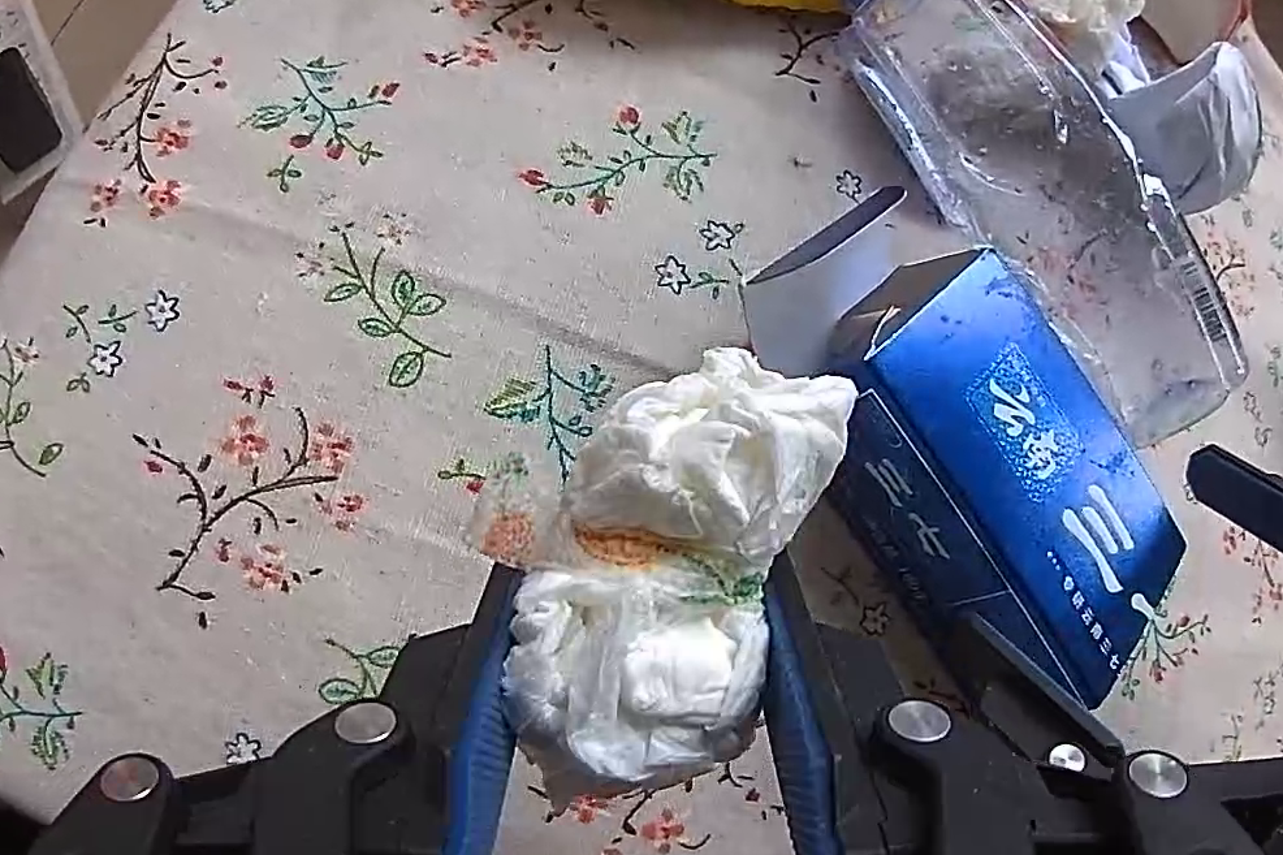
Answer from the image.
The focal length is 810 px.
Q1. In physical terms, which is narrower: the white tissue seen at (640,650) or the blue carton seen at (994,486)?
A1. the white tissue

Q2. Which direction, right or left, gets the blue carton seen at (994,486) over to the white tissue seen at (640,650)?
A2. left

Q3. From where the camera sits, is the blue carton seen at (994,486) farther or closer than the white tissue seen at (640,650)?
A3. farther

